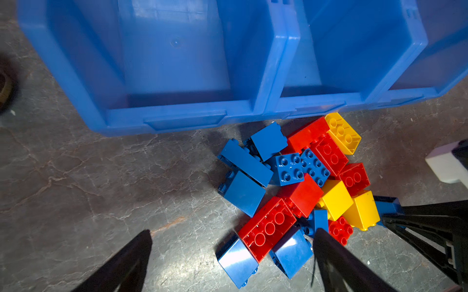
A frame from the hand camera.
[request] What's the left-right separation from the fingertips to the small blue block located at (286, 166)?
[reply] 6.2cm to the right to line up with the small blue block located at (286, 166).
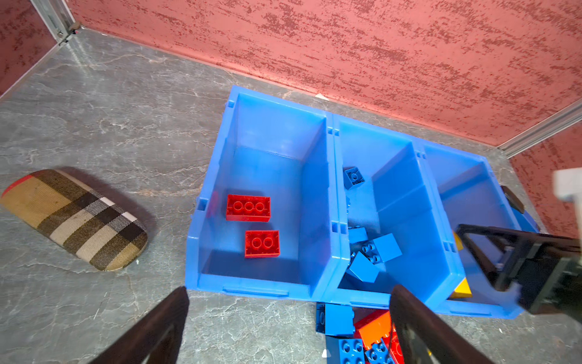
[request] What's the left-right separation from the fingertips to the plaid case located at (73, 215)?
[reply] 24.4cm to the left to line up with the plaid case located at (73, 215).
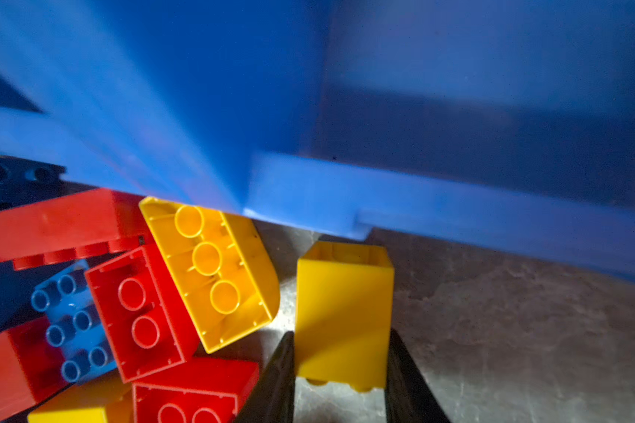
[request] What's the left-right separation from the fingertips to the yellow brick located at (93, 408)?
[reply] 9.7cm to the left to line up with the yellow brick located at (93, 408).
